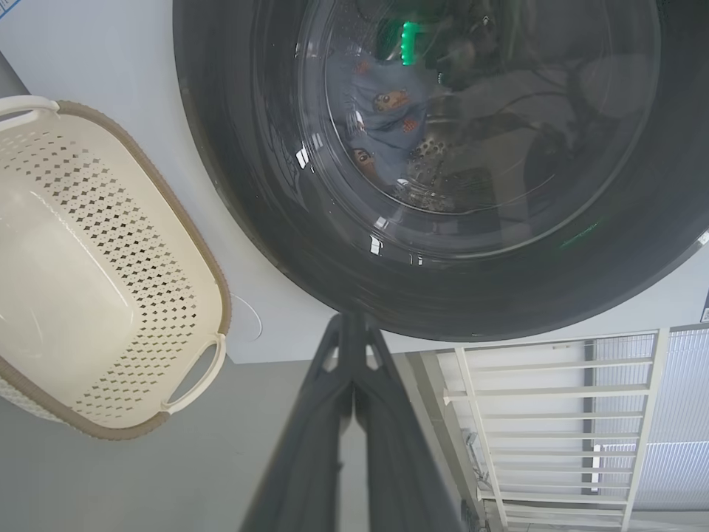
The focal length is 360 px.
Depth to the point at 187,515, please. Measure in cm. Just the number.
48.5
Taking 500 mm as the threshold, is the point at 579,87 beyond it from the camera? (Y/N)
N.
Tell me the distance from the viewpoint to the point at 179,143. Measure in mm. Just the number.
373
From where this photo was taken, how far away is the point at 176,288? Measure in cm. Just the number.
46.3
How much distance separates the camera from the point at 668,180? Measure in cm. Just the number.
27.3
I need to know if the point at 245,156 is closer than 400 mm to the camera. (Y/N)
Y.
